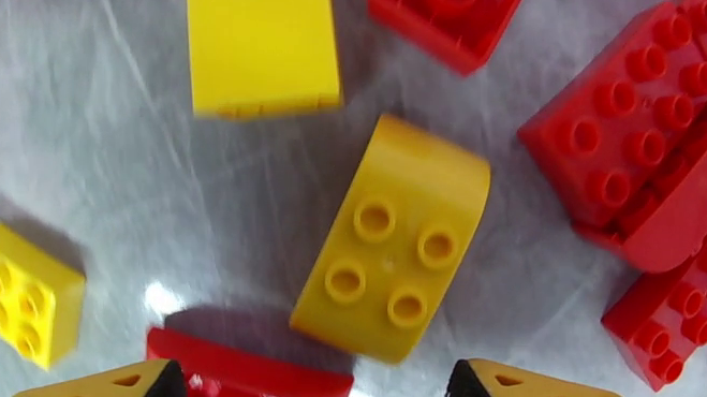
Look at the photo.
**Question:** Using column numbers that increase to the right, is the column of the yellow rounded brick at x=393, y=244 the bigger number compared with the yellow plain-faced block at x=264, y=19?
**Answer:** yes

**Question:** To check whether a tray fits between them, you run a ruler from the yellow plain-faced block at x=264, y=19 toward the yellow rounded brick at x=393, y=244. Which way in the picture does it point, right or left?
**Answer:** right

